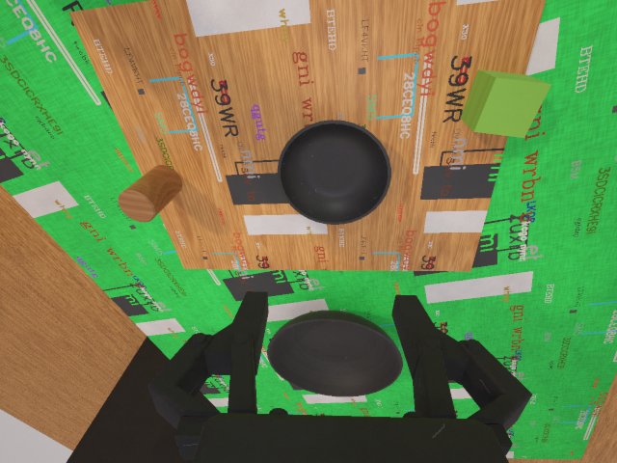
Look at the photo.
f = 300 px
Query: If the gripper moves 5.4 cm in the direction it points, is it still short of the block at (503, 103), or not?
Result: yes
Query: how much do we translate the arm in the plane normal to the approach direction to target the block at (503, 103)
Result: right by 12.8 cm, up by 7.1 cm
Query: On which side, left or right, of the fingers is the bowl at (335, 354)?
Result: right
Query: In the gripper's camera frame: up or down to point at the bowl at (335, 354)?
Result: down
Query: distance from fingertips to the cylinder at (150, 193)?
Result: about 22.7 cm
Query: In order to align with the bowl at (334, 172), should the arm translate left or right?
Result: right
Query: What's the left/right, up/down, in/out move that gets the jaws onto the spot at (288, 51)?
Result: left by 2.9 cm, up by 10.5 cm, forward by 18.2 cm
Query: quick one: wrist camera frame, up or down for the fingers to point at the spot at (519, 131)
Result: up
